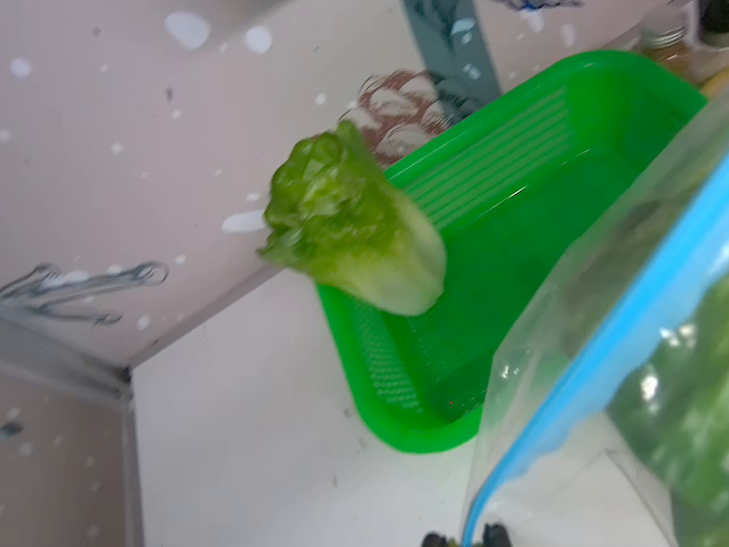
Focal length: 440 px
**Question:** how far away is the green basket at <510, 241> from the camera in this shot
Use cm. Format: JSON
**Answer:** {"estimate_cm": 46.0}

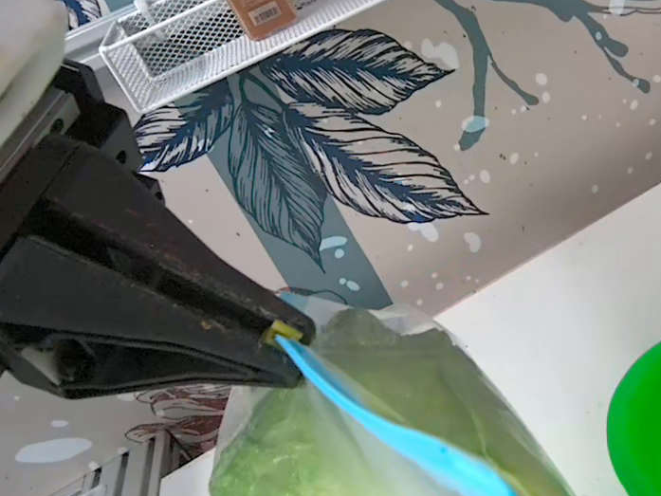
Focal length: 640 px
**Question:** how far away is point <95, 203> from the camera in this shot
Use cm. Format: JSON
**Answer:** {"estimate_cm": 20.2}

